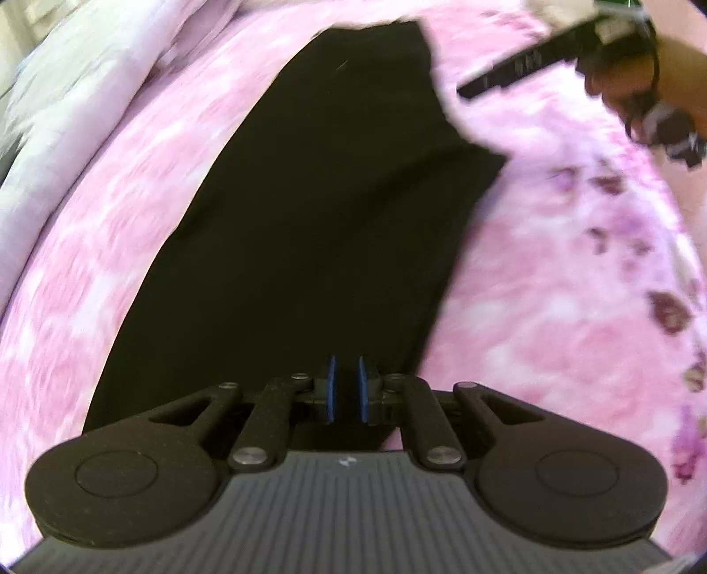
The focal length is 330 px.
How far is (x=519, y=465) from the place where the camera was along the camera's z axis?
0.176 feet

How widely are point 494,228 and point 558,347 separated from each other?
9.6cm

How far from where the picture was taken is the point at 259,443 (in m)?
0.066

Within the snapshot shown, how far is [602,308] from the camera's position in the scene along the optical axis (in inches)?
6.94

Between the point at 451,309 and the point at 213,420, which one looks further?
the point at 451,309

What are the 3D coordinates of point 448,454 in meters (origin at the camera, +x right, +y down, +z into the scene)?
(0.020, 0.034, 0.061)

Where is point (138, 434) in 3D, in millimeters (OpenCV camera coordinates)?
(-49, 33, 59)

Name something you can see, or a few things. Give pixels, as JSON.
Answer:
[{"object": "pink bedspread", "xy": [530, 286]}, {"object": "black garment", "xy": [309, 212]}]

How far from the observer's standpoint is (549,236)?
20.7cm

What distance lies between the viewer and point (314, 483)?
2.12 inches

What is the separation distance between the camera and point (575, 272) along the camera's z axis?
19.2 cm

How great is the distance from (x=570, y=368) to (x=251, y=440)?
18.6 centimetres

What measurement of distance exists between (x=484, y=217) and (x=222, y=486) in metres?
0.231

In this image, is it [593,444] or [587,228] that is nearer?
[593,444]

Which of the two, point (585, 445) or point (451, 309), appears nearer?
point (585, 445)

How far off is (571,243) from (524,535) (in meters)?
0.224

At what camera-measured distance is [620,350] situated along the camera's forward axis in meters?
0.161

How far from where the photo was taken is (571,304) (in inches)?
7.22
